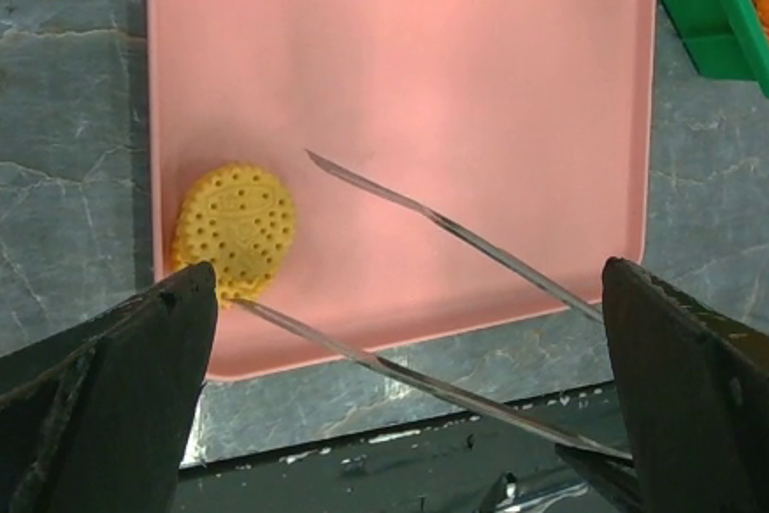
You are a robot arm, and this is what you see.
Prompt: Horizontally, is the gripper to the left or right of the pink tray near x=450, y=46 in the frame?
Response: left

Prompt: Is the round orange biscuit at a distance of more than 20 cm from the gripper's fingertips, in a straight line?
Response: nope

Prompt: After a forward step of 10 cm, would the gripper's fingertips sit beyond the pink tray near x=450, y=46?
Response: nope

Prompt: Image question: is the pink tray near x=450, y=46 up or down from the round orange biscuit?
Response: up

